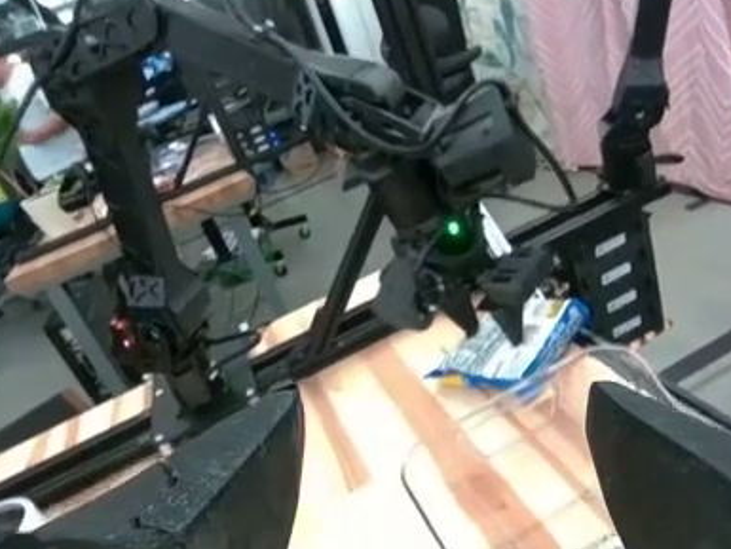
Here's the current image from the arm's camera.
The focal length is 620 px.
So how much further back is the point at x=690, y=342 than the point at x=48, y=462, then? Answer: about 117.0 centimeters
what depth is the point at x=149, y=407 at Answer: about 76.7 centimeters
Where along the depth axis is the point at x=147, y=183, counting from the camera? Answer: about 60.0 centimeters
quick q: the point at x=101, y=358 farther from cam than the point at x=348, y=40? Write 1 for yes and 0 for no. Answer: 0
